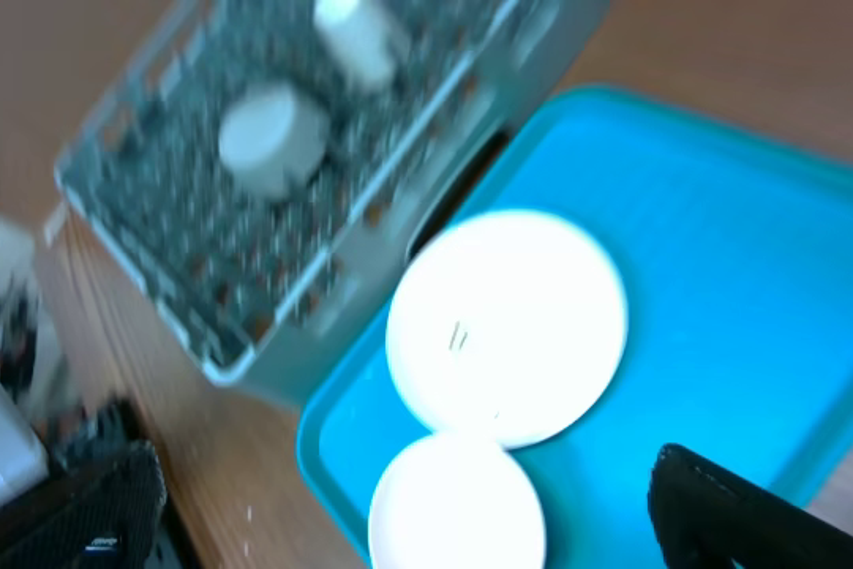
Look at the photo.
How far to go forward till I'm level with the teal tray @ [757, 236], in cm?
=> 25.5 cm
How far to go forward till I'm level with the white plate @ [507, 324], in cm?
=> 27.1 cm
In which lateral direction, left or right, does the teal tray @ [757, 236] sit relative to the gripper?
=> Right
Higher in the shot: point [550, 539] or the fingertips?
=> The fingertips
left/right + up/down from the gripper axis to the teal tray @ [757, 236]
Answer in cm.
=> Right by 23.7 cm, down by 4.3 cm
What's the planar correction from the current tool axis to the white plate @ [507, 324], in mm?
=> Right by 78 mm, down by 121 mm
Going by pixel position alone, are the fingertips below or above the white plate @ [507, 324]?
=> Below
